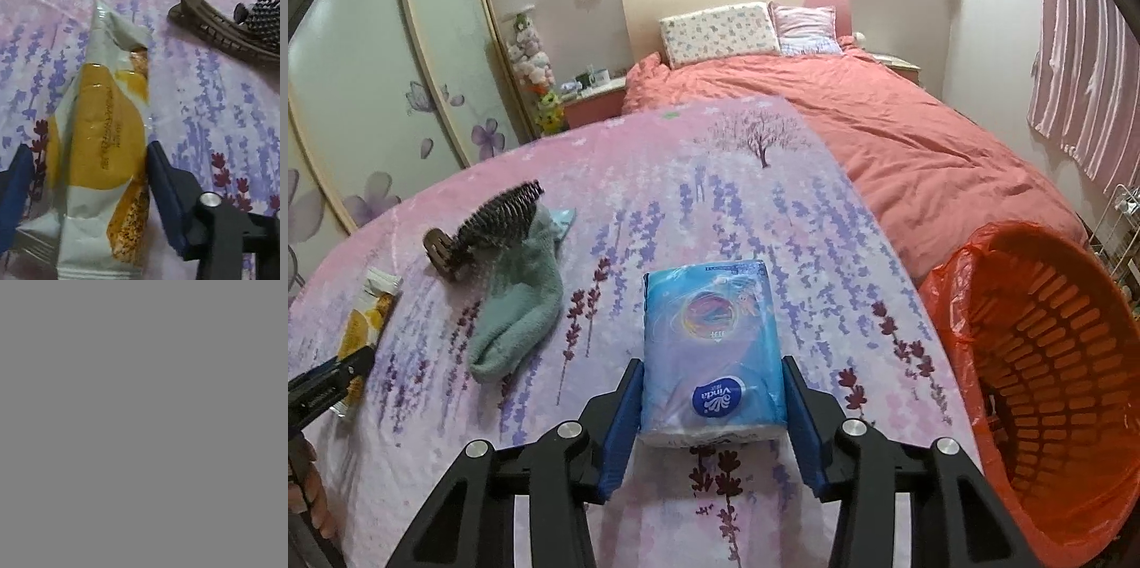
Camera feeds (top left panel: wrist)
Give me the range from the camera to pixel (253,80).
Measured from the camera, pixel (253,80) is 17.3 centimeters away.
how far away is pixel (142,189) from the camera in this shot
The range from the camera to pixel (142,189) is 10.6 centimeters.
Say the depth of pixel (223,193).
Pixel (223,193) appears at a camera distance of 13.3 centimeters.
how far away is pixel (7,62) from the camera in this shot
Pixel (7,62) lies at roughly 15.1 centimeters from the camera.
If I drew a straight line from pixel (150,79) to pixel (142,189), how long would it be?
Measured point to point, pixel (150,79) and pixel (142,189) are 7.8 centimeters apart.
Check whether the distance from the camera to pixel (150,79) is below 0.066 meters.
no
